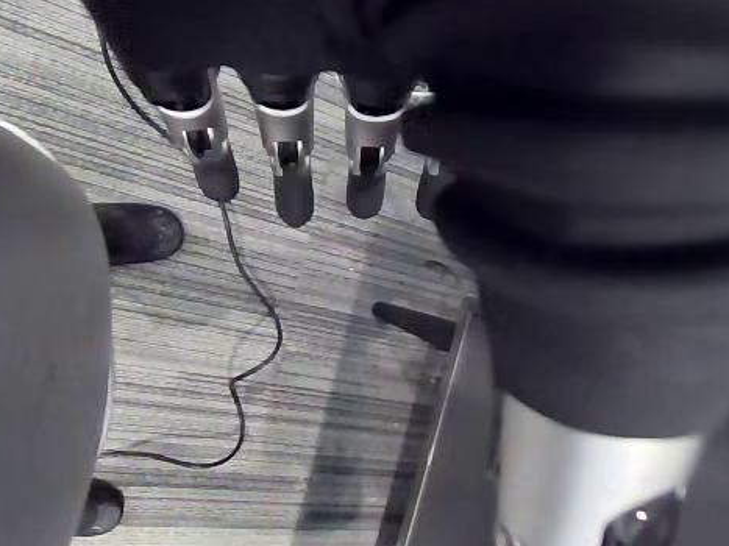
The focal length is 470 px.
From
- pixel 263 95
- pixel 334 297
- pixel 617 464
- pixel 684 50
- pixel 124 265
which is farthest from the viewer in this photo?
pixel 334 297

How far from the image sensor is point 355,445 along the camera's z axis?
0.715 meters

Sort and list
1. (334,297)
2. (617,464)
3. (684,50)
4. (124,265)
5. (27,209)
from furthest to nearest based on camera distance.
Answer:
(334,297), (124,265), (27,209), (617,464), (684,50)

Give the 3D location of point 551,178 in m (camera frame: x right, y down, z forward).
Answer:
(0.025, -0.012, 0.063)

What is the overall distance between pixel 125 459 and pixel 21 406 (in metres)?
0.499

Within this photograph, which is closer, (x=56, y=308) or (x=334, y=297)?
(x=56, y=308)

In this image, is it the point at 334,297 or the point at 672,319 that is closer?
the point at 672,319

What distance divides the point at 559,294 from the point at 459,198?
0.85 inches

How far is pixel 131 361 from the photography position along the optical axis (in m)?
0.572

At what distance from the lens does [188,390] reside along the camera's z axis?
0.605m

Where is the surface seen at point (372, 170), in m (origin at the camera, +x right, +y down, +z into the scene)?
(0.003, -0.037, 0.172)

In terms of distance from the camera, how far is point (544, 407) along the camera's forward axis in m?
0.078

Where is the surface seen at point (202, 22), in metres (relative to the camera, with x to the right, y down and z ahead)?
(-0.030, -0.046, 0.086)

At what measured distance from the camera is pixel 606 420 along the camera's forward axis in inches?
2.92

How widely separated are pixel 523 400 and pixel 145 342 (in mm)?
581

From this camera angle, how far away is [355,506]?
730 millimetres

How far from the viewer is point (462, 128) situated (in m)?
0.068

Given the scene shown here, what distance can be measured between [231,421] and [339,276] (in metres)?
0.247

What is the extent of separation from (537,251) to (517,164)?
0.013 metres

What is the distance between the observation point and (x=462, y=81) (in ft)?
0.221

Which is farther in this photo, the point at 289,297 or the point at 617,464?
the point at 289,297

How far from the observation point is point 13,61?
1.587 feet

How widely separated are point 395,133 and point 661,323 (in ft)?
0.323
